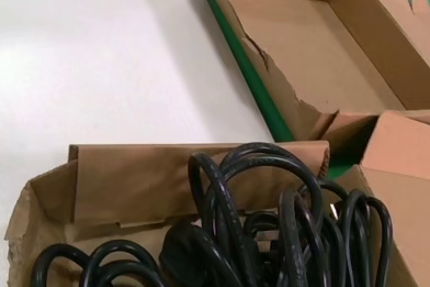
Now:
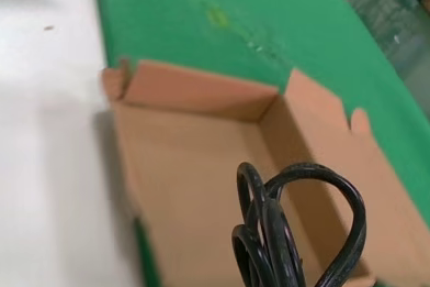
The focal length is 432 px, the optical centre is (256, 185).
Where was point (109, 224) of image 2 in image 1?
[225, 77]
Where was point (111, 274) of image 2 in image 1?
[237, 113]
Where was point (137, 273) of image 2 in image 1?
[258, 113]
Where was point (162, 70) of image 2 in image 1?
out of view
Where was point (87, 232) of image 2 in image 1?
[209, 82]
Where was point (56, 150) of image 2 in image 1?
[165, 20]
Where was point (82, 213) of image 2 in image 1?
[201, 68]
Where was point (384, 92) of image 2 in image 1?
out of view
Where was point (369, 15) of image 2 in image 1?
out of view
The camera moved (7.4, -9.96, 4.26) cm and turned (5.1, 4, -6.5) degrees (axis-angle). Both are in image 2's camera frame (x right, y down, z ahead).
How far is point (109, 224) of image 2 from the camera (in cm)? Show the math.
Same point in image 1: (225, 77)
Lens distortion: small
Without the rotation = (225, 77) rotated by (-5.1, -4, 6.5) degrees = (206, 112)
Parallax in y = 112 − 224 = -112 px
Pixels from centre = 112 − 185 = -73 px
Depth = (focal length × move down − pixels from centre × move ahead) ÷ parallax = (432 × (-9.96) − (-73) × 4.26) ÷ (-112) = (-4302.72 − (-310.98)) ÷ (-112) = -3991.74 ÷ (-112) = 35.6 cm
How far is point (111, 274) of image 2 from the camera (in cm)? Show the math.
Same point in image 1: (237, 113)
Lens distortion: small
Without the rotation = (237, 113) rotated by (-5.1, -4, 6.5) degrees = (213, 148)
Parallax in y = 148 − 274 = -126 px
Pixels from centre = 148 − 185 = -37 px
Depth = (focal length × move down − pixels from centre × move ahead) ÷ parallax = (432 × (-9.96) − (-37) × 4.26) ÷ (-126) = (-4302.72 − (-157.62)) ÷ (-126) = -4145.1 ÷ (-126) = 32.9 cm
